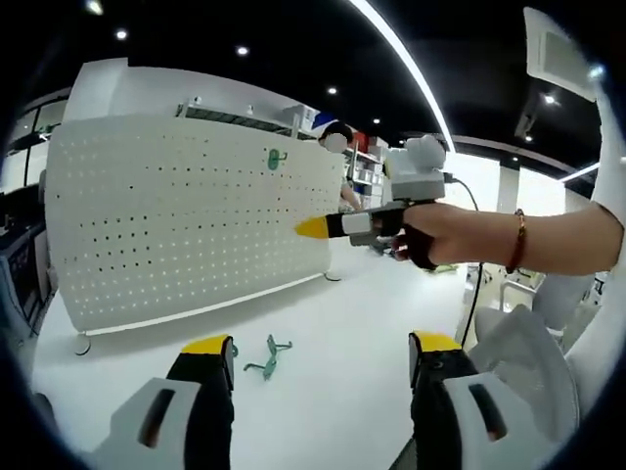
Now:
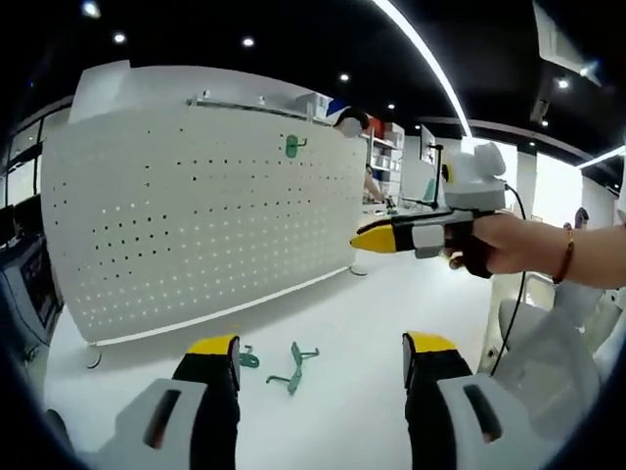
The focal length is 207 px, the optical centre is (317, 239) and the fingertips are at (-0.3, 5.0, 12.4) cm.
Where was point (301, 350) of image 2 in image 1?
[276, 342]
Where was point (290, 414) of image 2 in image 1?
[269, 401]
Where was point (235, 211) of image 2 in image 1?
[219, 215]
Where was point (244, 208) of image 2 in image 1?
[227, 213]
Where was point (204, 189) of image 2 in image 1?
[192, 195]
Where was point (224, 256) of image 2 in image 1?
[209, 256]
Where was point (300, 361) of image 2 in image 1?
[275, 352]
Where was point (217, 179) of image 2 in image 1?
[203, 186]
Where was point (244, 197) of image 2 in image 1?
[228, 203]
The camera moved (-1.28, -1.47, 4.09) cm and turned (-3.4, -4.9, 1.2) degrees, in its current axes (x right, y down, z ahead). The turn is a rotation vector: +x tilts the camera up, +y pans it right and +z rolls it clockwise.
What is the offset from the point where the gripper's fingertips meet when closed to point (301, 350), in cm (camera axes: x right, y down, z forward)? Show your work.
In image 1: (276, 342)
Lens distortion: small
Without the rotation = (276, 342) rotated by (3.4, 4.9, -1.2) degrees = (297, 327)
Shift in y = 327 - 350 = -23 px
Pixels from centre = 327 - 239 = 88 px
Depth = (focal length * move down - pixels from centre * move ahead) / shift = (207 * (-1.47) - 88 * 4.09) / (-23) = (-304.29 - 359.92) / (-23) = -664.21 / (-23) = 28.9 cm
Right of the camera ≈ -2.5 cm
Down from the camera ≈ 17.2 cm
From the fingertips = (right, down, depth) - fingertips = (-2.5, 17.2, 28.9) - (-0.3, 5.0, 12.4) = (-2.2, 12.2, 16.5) cm
Would closing now pinch that exact spot? no
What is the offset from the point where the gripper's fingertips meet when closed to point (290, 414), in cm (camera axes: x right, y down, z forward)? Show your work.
In image 1: (269, 401)
Lens distortion: too large to triangulate
Depth by eye ≈ 18.5 cm
Right of the camera ≈ -3.2 cm
Down from the camera ≈ 21.4 cm
From the fingertips = (right, down, depth) - fingertips = (-3.2, 21.4, 18.5) - (-0.3, 5.0, 12.4) = (-2.9, 16.4, 6.1) cm
Would closing now pinch that exact spot? no
